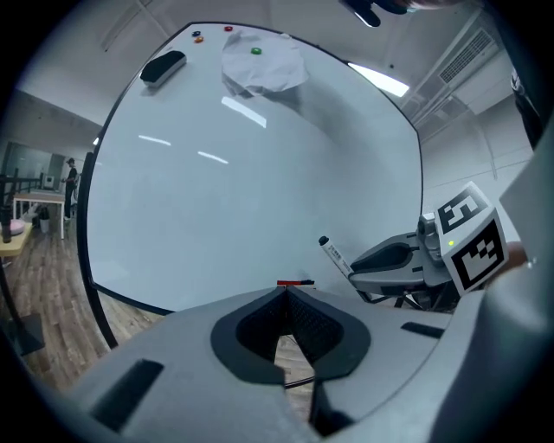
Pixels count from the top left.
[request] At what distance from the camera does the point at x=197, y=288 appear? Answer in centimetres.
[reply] Approximately 22.5 cm
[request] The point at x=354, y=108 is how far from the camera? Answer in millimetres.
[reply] Approximately 299 mm
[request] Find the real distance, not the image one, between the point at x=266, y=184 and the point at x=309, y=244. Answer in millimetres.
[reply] Approximately 159 mm
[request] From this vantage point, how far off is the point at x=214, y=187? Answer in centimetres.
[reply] Approximately 22.0 cm
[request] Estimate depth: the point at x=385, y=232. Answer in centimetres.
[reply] Approximately 37.1 cm
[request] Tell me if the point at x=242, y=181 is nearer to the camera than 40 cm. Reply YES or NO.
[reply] YES
